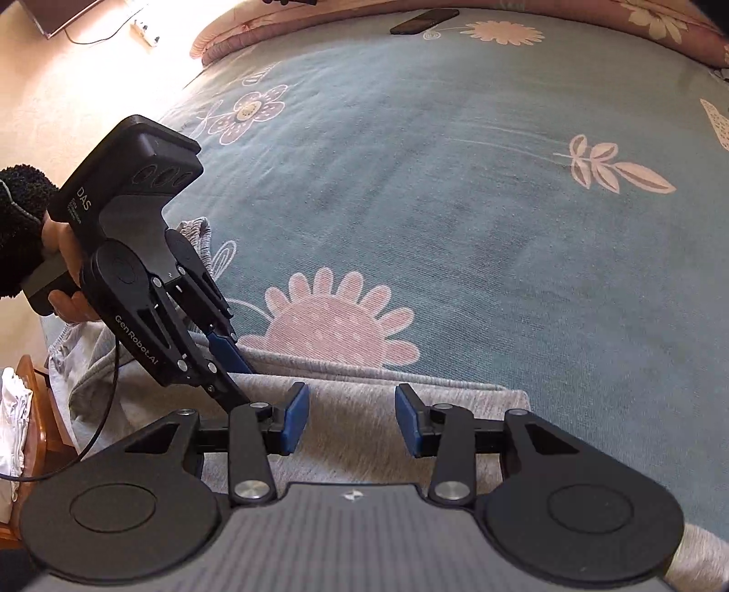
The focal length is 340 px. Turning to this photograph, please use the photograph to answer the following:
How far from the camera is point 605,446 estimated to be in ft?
0.483

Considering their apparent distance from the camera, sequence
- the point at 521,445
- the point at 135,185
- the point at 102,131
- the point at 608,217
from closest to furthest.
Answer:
the point at 521,445
the point at 135,185
the point at 608,217
the point at 102,131

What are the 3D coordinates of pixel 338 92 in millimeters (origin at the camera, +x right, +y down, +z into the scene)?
(-22, -321, 416)

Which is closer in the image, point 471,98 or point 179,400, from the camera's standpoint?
point 179,400

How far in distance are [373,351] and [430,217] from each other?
0.396ft

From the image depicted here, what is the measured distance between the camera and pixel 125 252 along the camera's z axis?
17.8 cm

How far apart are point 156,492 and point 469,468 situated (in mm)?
64

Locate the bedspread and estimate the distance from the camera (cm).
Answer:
[455,181], 27.3 cm

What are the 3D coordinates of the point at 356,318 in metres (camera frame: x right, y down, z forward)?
(0.002, 0.004, 0.248)

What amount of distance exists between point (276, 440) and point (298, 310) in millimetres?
178

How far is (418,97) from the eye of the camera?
0.350m

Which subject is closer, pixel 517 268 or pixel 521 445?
pixel 521 445

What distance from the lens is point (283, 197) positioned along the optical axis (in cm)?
33.7

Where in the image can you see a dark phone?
[423, 20]

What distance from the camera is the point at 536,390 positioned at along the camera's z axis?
0.180 m

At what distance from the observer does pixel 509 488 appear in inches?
2.09

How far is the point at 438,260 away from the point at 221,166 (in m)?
0.353

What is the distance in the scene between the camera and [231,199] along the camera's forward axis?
0.369m

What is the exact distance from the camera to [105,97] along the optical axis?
3.446 ft
